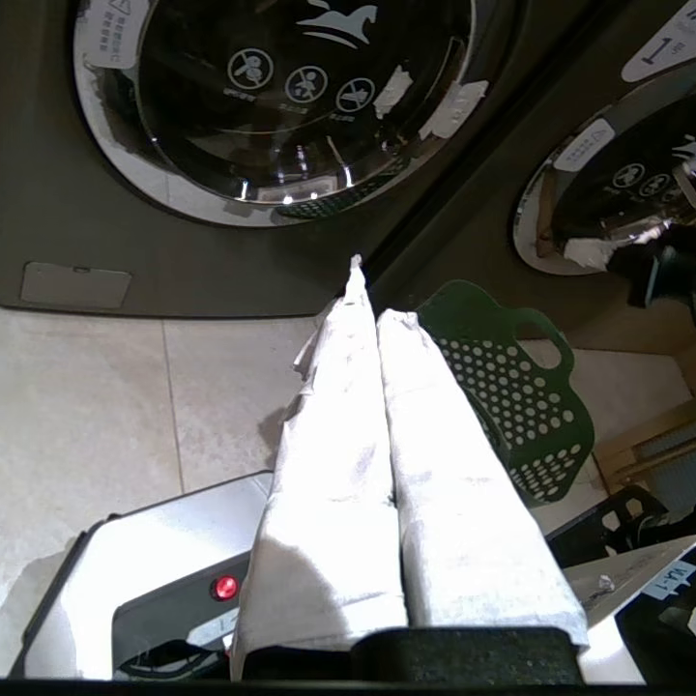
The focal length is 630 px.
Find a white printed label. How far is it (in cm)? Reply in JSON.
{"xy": [111, 27], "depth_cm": 65.6}
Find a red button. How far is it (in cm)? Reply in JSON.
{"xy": [223, 586], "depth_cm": 74.5}
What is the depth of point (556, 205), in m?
1.117
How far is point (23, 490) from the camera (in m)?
0.933
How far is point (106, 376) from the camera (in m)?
1.082
